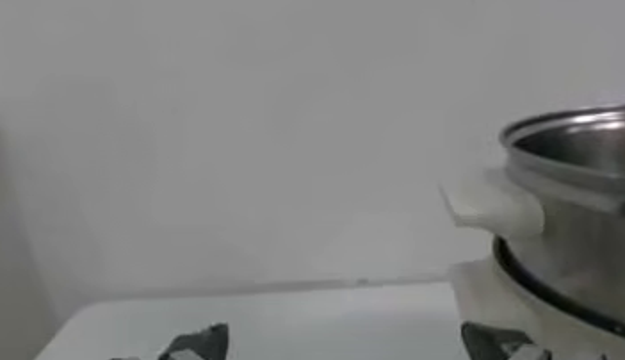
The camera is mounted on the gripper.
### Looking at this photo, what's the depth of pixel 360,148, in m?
approximately 0.66 m

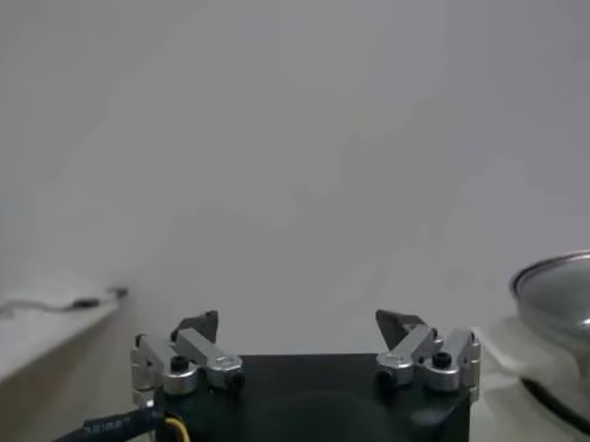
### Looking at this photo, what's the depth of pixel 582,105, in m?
approximately 0.60 m

